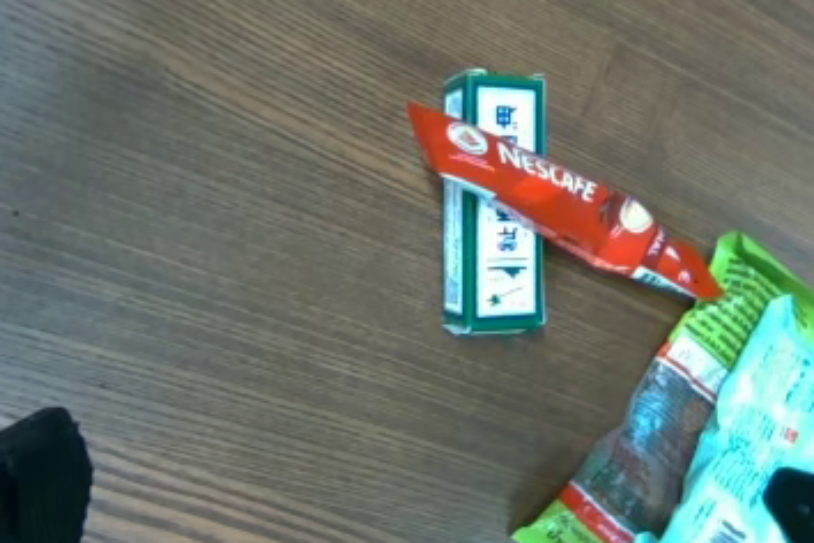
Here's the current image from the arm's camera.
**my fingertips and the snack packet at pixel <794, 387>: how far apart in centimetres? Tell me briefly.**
About 26.0 centimeters.

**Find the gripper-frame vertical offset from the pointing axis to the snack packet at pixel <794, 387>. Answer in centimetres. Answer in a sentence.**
Move 14.0 centimeters down.

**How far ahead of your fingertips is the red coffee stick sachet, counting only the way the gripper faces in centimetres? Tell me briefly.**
Roughly 17.8 centimeters ahead of the tips.

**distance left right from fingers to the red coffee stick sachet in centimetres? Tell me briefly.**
Roughly 4.7 centimeters to the right.

